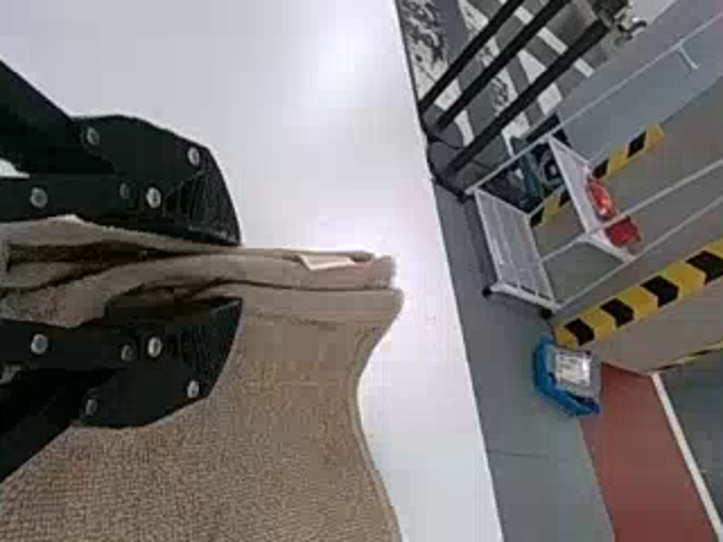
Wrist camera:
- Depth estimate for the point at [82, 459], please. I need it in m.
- It's about 0.219 m away.
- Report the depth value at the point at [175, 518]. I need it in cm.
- I'd estimate 22.7 cm.
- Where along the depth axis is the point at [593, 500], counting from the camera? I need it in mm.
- The depth is 1699 mm.
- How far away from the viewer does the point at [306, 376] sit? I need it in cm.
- Its depth is about 28.7 cm.
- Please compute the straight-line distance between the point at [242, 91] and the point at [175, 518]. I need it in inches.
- Estimated: 13.4 in.
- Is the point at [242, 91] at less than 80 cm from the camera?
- yes
